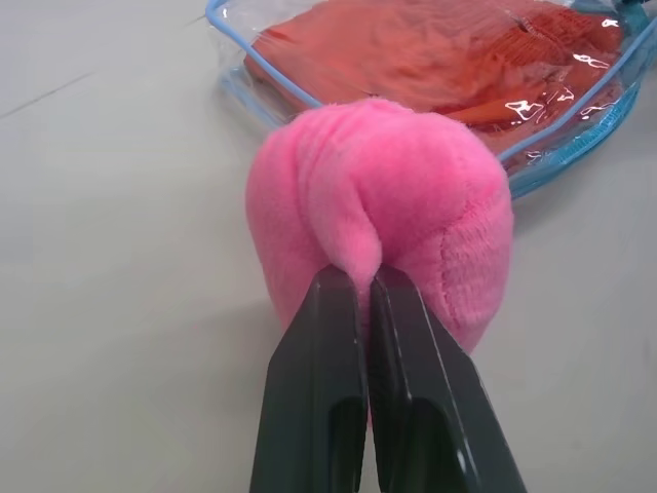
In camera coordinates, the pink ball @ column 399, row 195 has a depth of 8 cm.
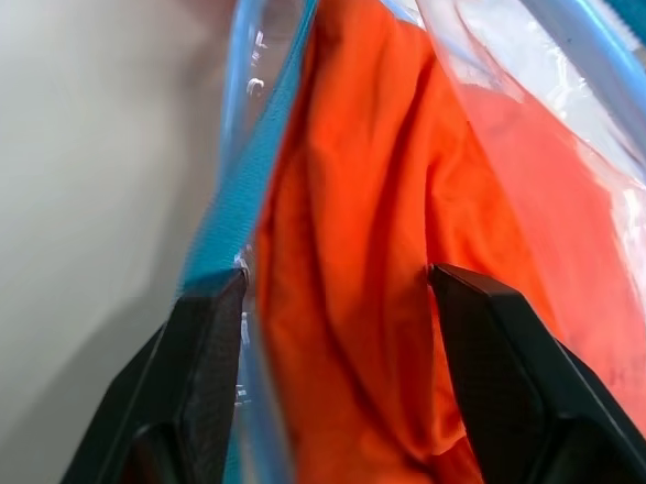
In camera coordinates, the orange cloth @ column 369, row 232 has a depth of 10 cm.
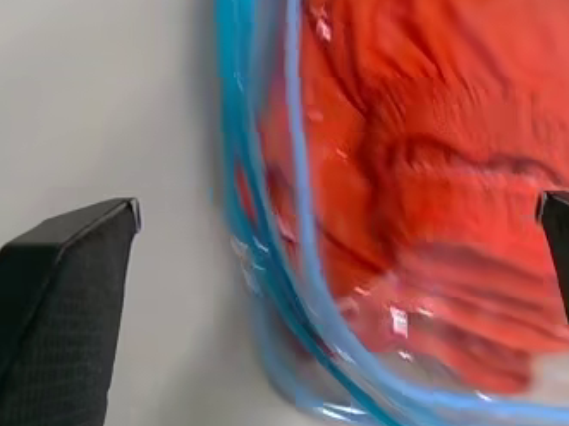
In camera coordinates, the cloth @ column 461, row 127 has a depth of 18 cm.
